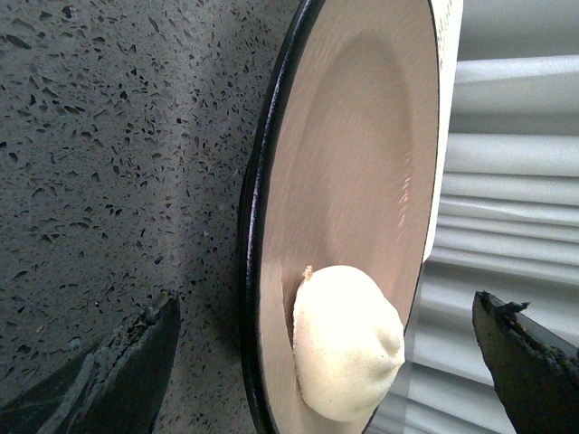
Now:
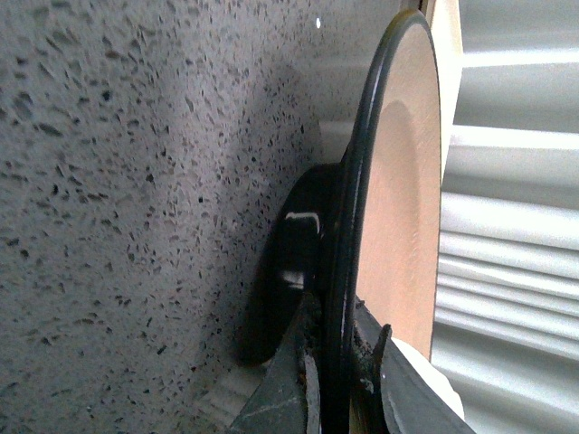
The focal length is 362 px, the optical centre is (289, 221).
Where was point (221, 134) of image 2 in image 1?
[191, 56]
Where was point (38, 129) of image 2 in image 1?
[6, 41]
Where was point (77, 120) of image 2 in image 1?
[42, 34]
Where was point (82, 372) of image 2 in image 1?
[85, 270]
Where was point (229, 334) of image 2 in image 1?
[225, 254]
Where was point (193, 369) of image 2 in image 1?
[193, 282]
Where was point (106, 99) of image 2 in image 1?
[68, 15]
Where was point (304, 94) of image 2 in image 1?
[277, 21]
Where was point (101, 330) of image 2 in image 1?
[97, 234]
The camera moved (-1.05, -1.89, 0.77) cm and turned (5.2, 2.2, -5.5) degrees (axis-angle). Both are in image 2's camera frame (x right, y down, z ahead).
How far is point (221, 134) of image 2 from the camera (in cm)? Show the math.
In image 1: (191, 56)
Lens distortion: small
With the camera's turn undone = (191, 56) rotated by (-5.2, -2.2, 5.5) degrees = (194, 84)
Shift in y = 84 - 134 = -50 px
Pixels from centre = 84 - 221 = -137 px
Depth = (focal length * move down - pixels from centre * move ahead) / shift = (362 * (-1.89) - (-137) * 0.77) / (-50) = (-684.18 - (-105.49)) / (-50) = -578.69 / (-50) = 11.6 cm
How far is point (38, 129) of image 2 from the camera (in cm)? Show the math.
In image 1: (6, 41)
Lens distortion: small
With the camera's turn undone = (6, 41) rotated by (-5.2, -2.2, 5.5) degrees = (13, 50)
Shift in y = 50 - 129 = -79 px
Pixels from centre = 50 - 221 = -171 px
Depth = (focal length * move down - pixels from centre * move ahead) / shift = (362 * (-1.89) - (-171) * 0.77) / (-79) = (-684.18 - (-131.67)) / (-79) = -552.51 / (-79) = 7.0 cm
